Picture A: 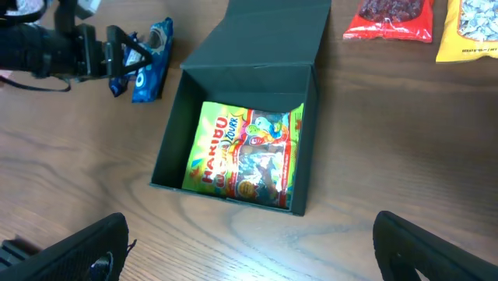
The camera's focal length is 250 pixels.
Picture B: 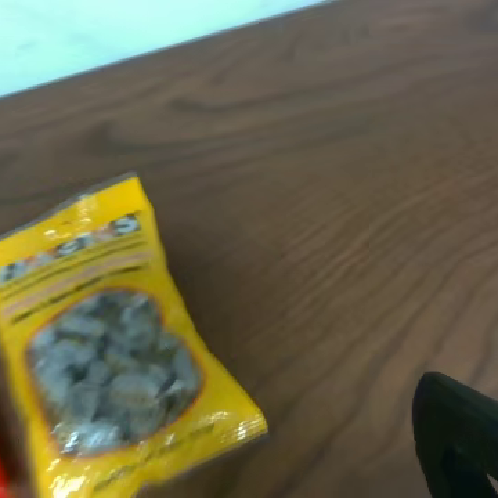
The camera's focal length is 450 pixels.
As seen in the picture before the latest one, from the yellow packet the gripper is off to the left.
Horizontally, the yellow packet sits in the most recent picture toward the left.
